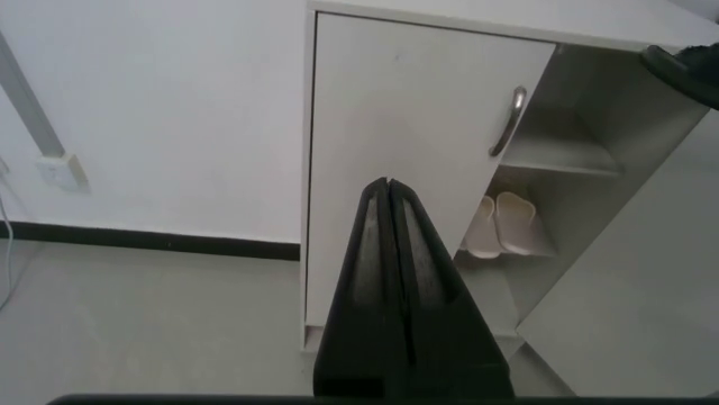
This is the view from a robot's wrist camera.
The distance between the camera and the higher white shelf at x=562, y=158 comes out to 67.2 centimetres.
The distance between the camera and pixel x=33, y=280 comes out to 104.1 centimetres.
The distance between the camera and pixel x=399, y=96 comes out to 45.4 centimetres.
